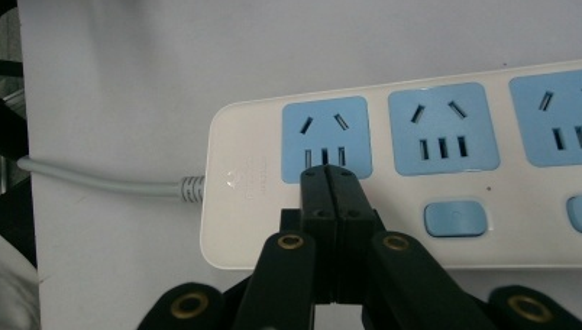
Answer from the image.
> What's the camera's distance to point (523, 64)? Tell me briefly.
143 millimeters from the camera.
> Out of the socket at (323, 132) and point (196, 20), which is closer in? Answer in a sentence.
It looks like the socket at (323, 132) is nearer.
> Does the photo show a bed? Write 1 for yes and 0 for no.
0
> Distance from point (204, 86) to point (123, 39)? Tell me briefly.
Around 81 millimeters.
> Find the strip. Give the pixel, then the depth in millimetres.
(241, 212), 121 millimeters
